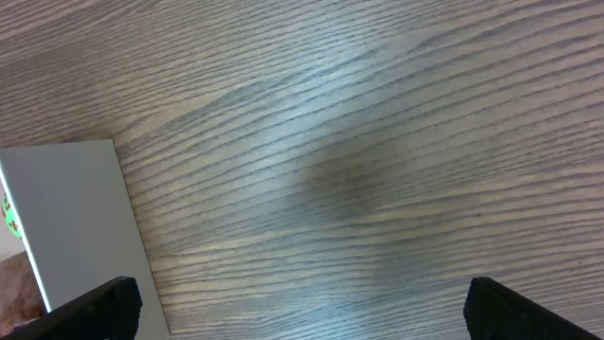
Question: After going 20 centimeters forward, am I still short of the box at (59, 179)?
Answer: No

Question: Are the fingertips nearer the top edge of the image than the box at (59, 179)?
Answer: No

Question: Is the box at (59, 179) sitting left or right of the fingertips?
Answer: Left

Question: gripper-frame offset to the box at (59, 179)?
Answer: Left by 15.8 centimeters, then down by 2.7 centimeters, then forward by 12.9 centimeters

